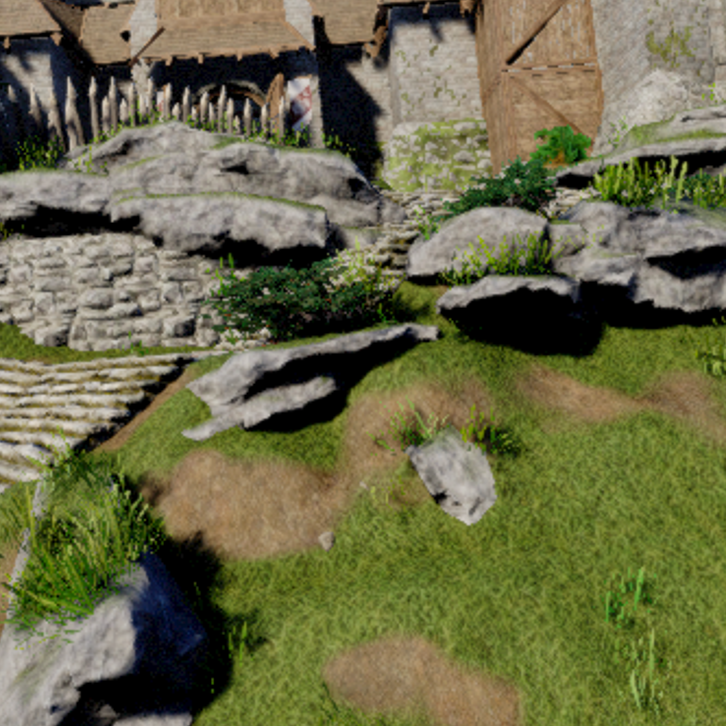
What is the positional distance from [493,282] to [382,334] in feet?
5.53

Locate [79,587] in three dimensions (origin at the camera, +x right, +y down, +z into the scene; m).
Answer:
(-2.53, 1.98, 6.30)

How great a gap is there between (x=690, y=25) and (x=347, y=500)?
54.9 feet

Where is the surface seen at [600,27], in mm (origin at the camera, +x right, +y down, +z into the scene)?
(7351, -10460, 21140)

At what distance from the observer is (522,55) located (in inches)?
833

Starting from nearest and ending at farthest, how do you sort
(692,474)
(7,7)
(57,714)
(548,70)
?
(57,714)
(692,474)
(548,70)
(7,7)

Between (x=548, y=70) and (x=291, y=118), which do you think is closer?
(x=548, y=70)

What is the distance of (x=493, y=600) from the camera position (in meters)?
7.56

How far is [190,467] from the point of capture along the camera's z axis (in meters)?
9.08

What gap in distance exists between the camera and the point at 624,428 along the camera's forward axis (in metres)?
9.34

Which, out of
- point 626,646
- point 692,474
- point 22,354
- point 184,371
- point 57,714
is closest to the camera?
point 57,714

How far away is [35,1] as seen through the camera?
23.7 m

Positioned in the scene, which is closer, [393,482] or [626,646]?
[626,646]

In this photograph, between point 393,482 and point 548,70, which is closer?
point 393,482

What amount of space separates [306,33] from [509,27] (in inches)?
280

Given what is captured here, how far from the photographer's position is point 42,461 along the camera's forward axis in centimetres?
957

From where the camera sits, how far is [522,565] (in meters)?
7.92

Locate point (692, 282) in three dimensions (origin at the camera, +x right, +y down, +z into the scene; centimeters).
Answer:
(504, -127, 1078)

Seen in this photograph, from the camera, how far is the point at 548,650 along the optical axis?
716 centimetres

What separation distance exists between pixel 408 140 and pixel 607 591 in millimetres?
18766

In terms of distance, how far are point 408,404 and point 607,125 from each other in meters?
14.8

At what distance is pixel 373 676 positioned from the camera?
7.03m

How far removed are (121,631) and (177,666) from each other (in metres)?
0.86
